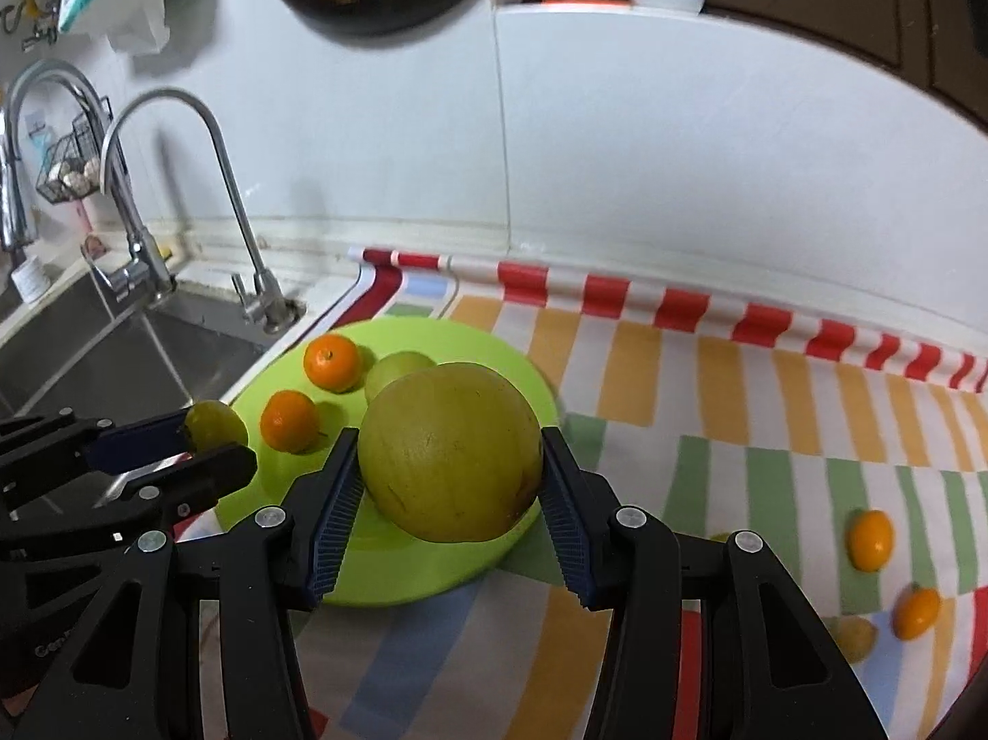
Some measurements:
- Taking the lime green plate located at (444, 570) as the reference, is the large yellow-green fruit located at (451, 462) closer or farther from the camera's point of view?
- closer
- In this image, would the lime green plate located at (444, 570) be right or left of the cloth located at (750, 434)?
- left
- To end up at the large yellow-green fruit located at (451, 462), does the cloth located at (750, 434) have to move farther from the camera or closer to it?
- closer
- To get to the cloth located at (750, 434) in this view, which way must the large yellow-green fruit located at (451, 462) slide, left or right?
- right
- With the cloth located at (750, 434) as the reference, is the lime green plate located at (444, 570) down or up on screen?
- down
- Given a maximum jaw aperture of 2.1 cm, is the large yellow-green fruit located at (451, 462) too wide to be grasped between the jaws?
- yes
